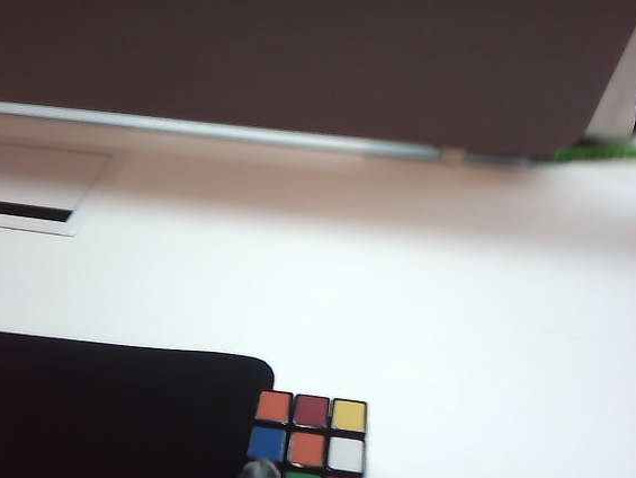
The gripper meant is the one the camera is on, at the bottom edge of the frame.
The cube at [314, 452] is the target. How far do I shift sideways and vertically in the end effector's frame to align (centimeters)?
1.0 cm to the right and 11.9 cm down
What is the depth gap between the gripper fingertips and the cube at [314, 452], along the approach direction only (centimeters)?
9.9 cm
